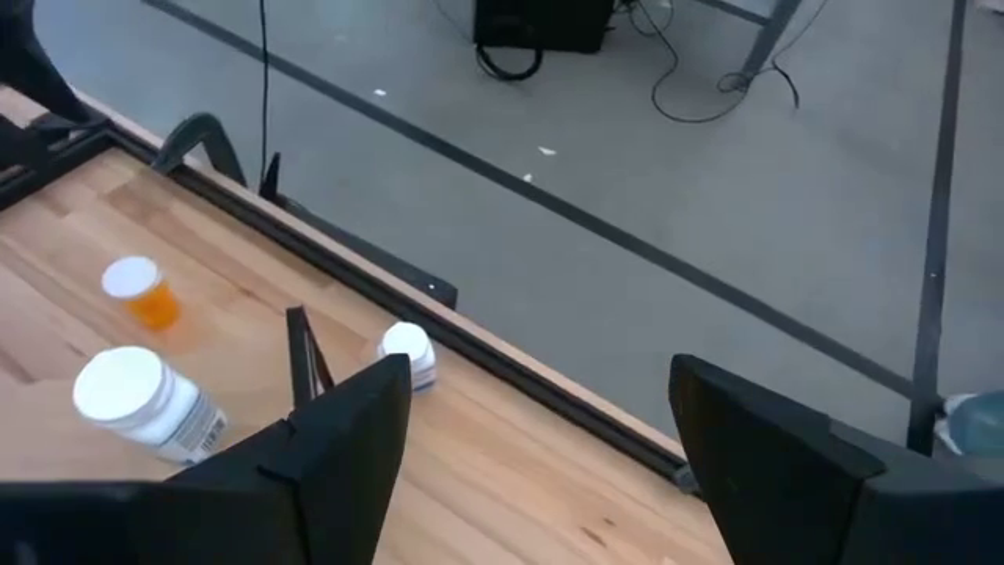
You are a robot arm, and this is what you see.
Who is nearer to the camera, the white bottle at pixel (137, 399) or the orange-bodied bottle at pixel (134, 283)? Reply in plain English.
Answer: The nearer one is the white bottle.
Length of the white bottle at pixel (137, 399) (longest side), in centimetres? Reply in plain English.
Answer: It's about 8.4 centimeters long.
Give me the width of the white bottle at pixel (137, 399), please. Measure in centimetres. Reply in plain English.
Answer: Something like 4.0 centimeters.
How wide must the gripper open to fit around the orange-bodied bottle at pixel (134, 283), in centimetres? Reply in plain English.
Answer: About 4.6 centimeters, judging by the image.
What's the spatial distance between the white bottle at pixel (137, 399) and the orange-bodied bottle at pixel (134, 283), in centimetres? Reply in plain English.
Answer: Roughly 27.0 centimeters.
